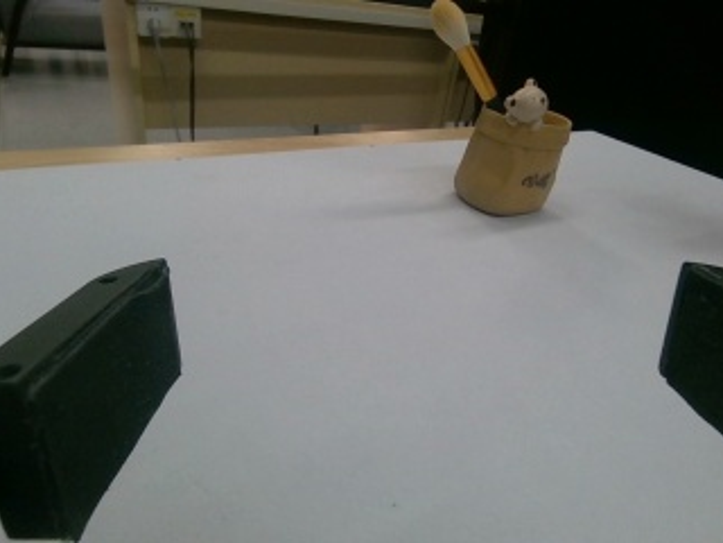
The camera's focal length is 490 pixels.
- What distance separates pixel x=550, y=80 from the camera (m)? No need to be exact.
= 1.5
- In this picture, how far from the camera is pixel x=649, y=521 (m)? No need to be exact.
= 0.2
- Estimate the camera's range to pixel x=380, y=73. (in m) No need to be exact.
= 1.9
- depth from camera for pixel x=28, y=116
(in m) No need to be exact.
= 2.6
